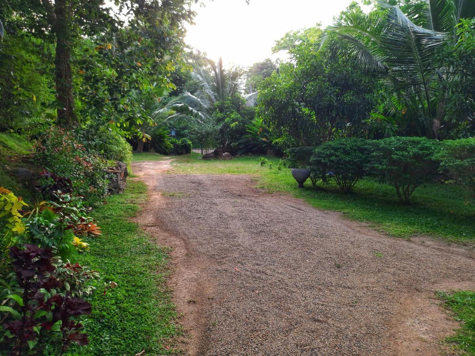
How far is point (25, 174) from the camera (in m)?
5.02
